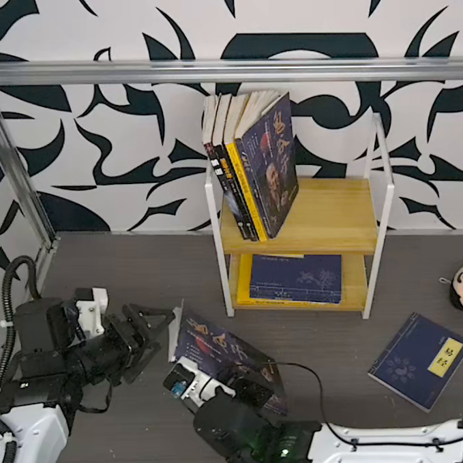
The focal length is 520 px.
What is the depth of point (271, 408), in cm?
79.5
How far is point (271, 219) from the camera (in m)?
0.923
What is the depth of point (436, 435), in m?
0.509
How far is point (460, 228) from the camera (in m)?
1.293
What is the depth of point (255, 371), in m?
0.856
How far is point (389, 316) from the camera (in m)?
1.082
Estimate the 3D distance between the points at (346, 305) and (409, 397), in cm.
21.8
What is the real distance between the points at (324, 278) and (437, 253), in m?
0.364
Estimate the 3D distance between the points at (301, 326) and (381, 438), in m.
0.535
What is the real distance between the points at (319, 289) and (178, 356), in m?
0.398
